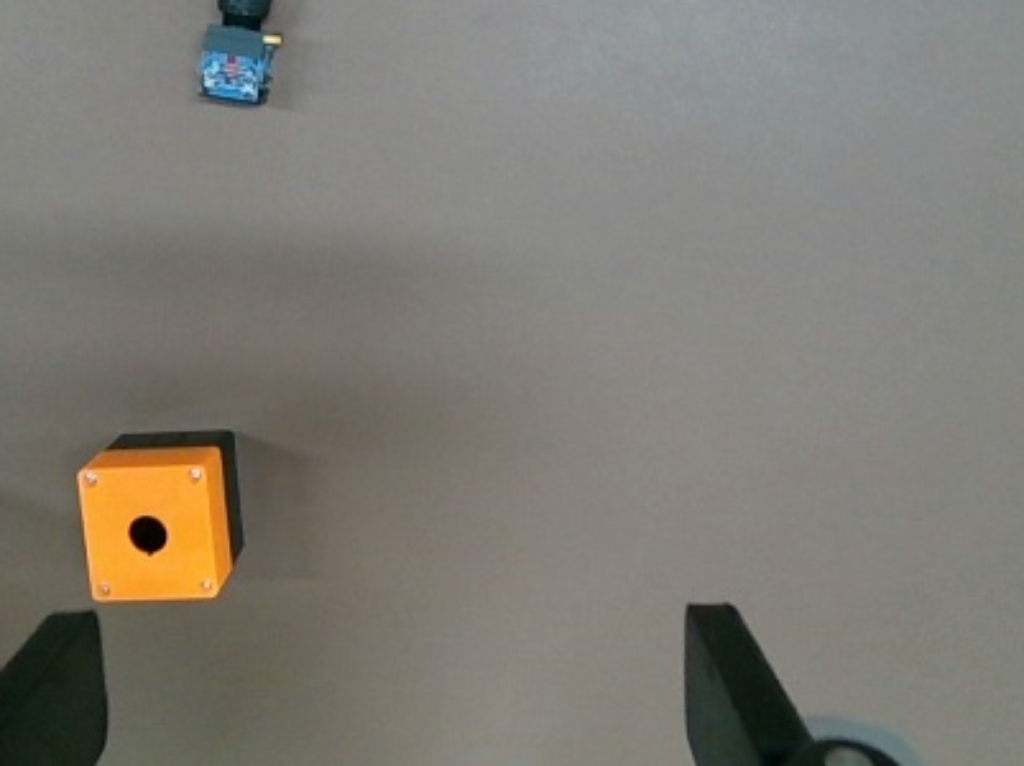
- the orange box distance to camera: 22 inches.
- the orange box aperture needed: 3 inches.
